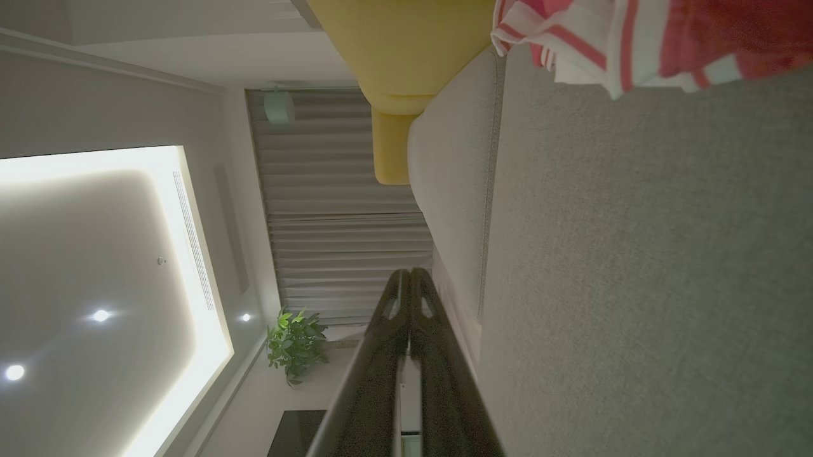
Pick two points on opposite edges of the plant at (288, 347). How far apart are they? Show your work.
Actual size: about 57.2 cm
Edge pixels: (267, 349), (321, 345)
Size in the image = sqrt((321 - 267)^2 + (349 - 345)^2) = 54 px
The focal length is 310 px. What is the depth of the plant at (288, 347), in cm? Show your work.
Depth = focal length * actual size / size in the image = 310 * 57.2 / 54 = 328.4 cm
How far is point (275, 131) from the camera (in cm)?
334.9
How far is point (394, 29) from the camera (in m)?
0.573
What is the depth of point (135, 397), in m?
2.333
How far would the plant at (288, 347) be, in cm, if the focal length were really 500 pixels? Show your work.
Depth = focal length * actual size / size in the image = 500 * 57.2 / 54 = 529.6 cm
